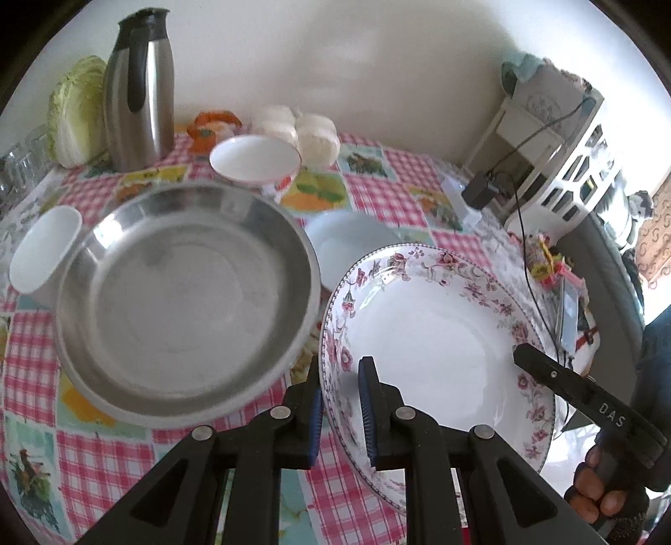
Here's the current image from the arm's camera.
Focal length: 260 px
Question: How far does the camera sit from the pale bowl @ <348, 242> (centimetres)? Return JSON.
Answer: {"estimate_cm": 27.5}

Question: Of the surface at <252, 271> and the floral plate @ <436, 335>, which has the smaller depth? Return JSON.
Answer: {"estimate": "floral plate @ <436, 335>"}

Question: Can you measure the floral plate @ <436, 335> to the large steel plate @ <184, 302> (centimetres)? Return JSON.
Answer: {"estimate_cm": 19.9}

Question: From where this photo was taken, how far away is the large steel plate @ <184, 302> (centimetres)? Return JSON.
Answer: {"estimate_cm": 18.8}

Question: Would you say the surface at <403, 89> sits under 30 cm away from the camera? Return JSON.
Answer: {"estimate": false}

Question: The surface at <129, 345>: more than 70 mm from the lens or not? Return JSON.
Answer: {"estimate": true}

